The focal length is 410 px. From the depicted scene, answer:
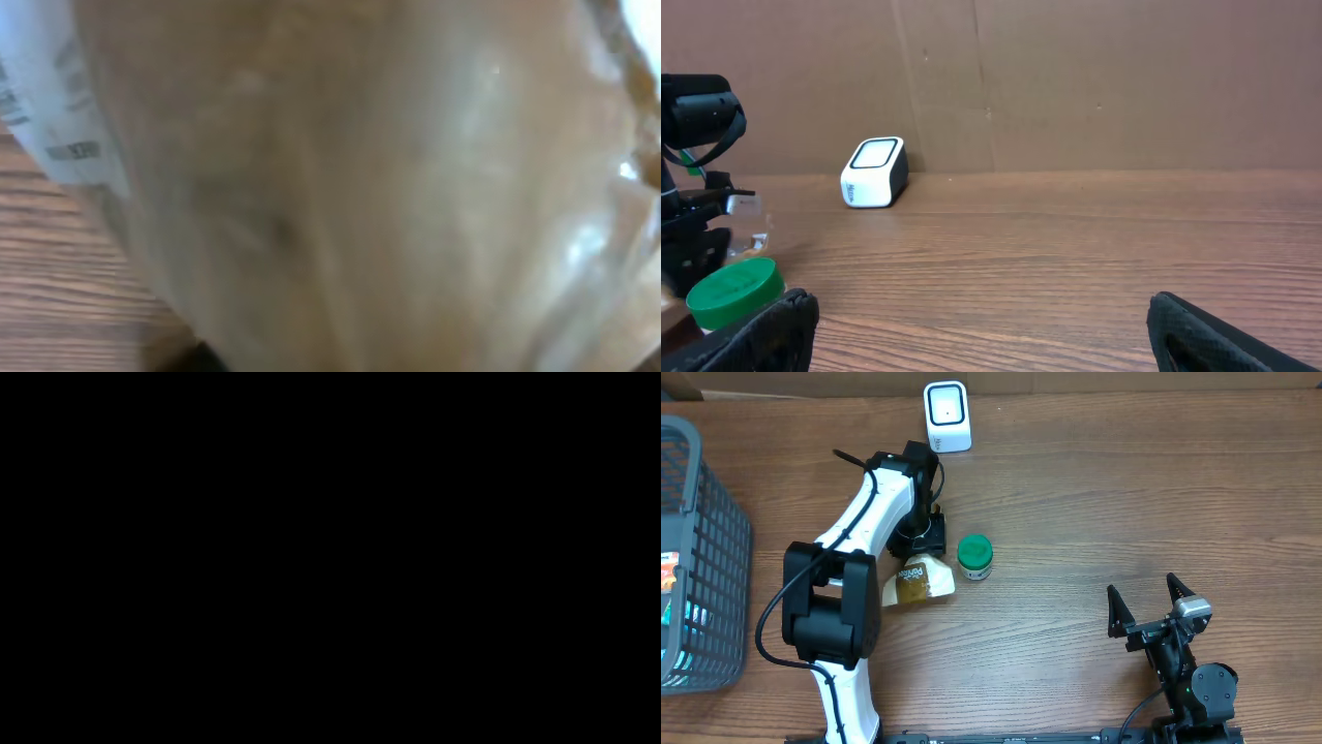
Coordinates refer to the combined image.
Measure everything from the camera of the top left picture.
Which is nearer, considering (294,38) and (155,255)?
(294,38)

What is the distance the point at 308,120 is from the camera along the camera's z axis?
0.110 m

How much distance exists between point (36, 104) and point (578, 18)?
0.138m

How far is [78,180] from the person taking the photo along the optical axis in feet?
0.392

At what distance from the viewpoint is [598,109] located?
4.15 inches

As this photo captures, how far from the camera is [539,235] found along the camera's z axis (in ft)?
0.393

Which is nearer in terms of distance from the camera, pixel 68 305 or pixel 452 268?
pixel 452 268

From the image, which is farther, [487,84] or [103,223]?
[103,223]

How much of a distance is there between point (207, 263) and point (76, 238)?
0.135 feet

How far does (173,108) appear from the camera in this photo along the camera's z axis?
0.111 meters

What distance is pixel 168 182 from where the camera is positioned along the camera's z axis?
118 millimetres

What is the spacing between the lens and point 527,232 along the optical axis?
120 mm

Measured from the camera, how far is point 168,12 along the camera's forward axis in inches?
3.92

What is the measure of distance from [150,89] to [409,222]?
0.254 ft

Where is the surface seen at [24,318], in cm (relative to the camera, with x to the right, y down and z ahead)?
(-10.6, 4.6, 14.8)

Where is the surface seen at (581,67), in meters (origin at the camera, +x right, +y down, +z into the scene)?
(0.064, -0.030, 0.101)
